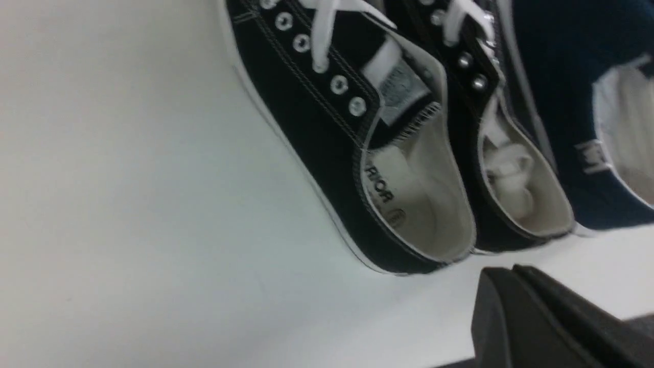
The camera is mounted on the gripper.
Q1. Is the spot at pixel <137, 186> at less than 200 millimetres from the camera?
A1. No.

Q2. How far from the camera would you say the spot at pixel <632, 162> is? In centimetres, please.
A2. 31.3 centimetres.

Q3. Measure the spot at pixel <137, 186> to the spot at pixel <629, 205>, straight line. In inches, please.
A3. 12.3 inches.

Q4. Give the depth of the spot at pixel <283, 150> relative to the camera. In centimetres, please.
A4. 31.7 centimetres.

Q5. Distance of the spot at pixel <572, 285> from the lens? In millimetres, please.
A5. 357 millimetres.

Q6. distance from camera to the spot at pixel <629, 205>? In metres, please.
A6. 0.292 metres.

